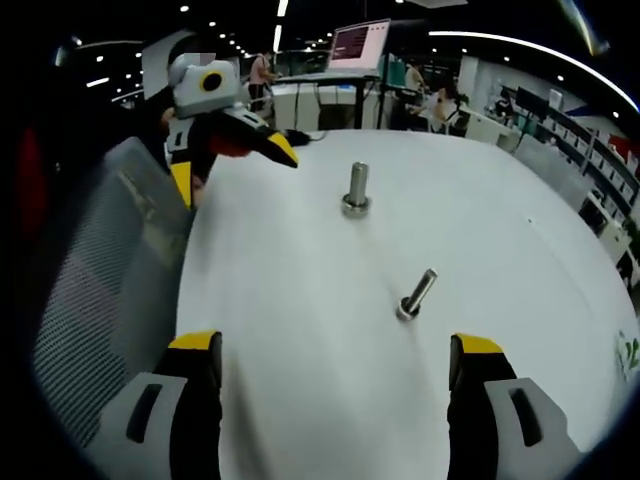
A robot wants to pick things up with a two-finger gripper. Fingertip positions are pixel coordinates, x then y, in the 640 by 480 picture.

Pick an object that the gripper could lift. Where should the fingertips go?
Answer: [[391, 307], [440, 284]]

